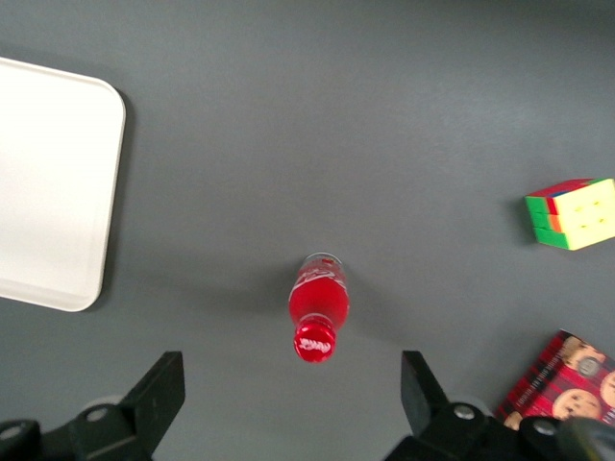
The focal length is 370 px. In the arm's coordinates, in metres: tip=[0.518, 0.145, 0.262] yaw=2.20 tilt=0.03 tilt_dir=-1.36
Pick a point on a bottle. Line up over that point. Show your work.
Bottle: pixel (317, 307)
Where the gripper would land: (310, 249)
Gap right in the image ≈ 0.010 m
Gap up in the image ≈ -0.021 m
Image right, in the arm's axes = (cos(yaw), sin(yaw)) = (cos(2.20), sin(2.20)) = (-0.589, 0.808)
Image up, in the arm's axes = (-sin(yaw), cos(yaw)) = (-0.808, -0.589)
Move = gap right × image right + gap up × image up = 0.010 × (-0.589, 0.808) + (-0.021) × (-0.808, -0.589) = (0.011, 0.020) m
New position = tip + move = (0.518, 0.145) + (0.011, 0.020) = (0.529, 0.165) m
Distance to move = √(0.011² + 0.020²) = 0.023 m
Lined up to begin with (within 0.02 m)? 0.023 ≥ 0.02, so no
